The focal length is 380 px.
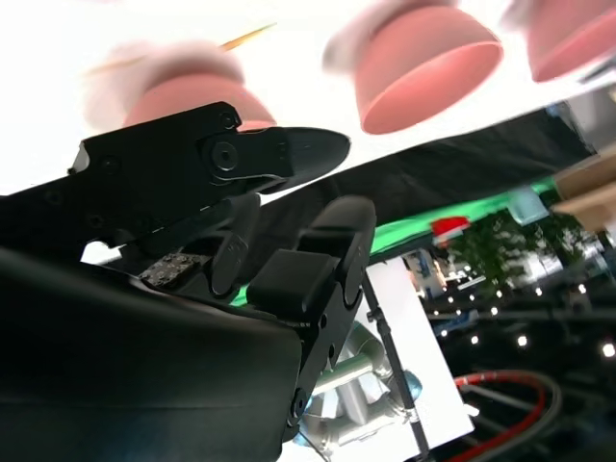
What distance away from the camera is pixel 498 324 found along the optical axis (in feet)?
14.700

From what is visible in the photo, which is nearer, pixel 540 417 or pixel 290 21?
pixel 290 21

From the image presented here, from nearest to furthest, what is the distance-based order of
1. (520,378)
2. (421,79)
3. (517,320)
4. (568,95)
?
(421,79) < (568,95) < (520,378) < (517,320)

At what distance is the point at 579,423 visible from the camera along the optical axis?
2.978 metres

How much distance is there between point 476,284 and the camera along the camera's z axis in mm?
4597

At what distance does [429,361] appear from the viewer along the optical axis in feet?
5.710

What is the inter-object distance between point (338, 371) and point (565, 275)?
423.0cm

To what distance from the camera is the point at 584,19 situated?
0.286 meters

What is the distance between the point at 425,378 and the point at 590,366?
108.11 inches

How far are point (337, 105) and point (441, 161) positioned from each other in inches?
24.83

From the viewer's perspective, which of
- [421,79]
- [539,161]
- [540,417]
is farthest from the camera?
[540,417]

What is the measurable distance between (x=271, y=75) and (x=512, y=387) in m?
4.360

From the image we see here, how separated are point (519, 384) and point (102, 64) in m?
4.419

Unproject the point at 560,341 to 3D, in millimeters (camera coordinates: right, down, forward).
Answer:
(2804, 1206, 4211)

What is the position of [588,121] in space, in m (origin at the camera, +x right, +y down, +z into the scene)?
(1.246, -0.503, 1.681)

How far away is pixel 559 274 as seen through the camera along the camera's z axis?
4376 mm

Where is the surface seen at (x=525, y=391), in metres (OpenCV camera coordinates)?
(2.061, 1.516, 3.611)

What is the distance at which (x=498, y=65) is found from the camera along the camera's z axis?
289 millimetres

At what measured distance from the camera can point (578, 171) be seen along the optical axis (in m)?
1.718

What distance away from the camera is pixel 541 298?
173.94 inches

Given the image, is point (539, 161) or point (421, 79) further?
point (539, 161)

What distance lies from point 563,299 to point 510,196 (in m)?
4.220

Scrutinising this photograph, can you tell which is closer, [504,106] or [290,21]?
[290,21]
